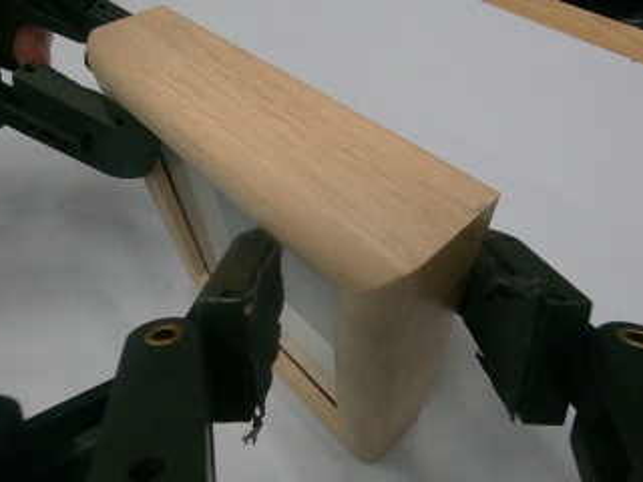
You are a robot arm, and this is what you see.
Depth-wise, the spot at pixel x=601, y=302 exceeds the pale glazed panel located at x=306, y=302 by 10.0 centimeters.
The camera sees the spot at pixel x=173, y=233 at a depth of 17.8 centimeters.
The direct distance between the spot at pixel x=439, y=252 and the pale glazed panel located at x=306, y=302 works out to 3.6 centimeters.
The camera sees the spot at pixel x=583, y=109 at a depth of 28.6 centimeters.
The spot at pixel x=398, y=344 and the spot at pixel x=39, y=133 are 12.1 centimeters apart.
